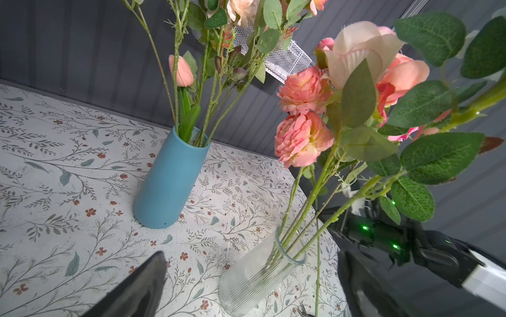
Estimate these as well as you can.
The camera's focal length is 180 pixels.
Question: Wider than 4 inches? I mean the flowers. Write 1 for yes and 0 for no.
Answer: 0

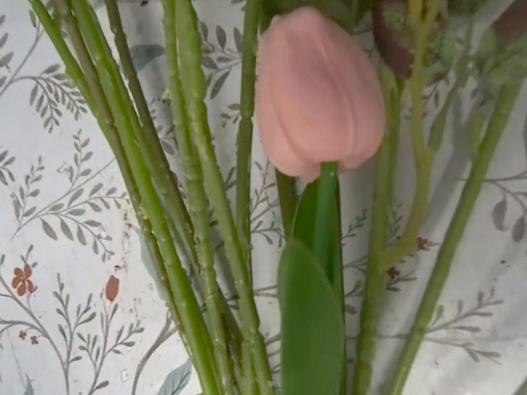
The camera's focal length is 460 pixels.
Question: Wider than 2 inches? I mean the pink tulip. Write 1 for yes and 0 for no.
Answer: 0

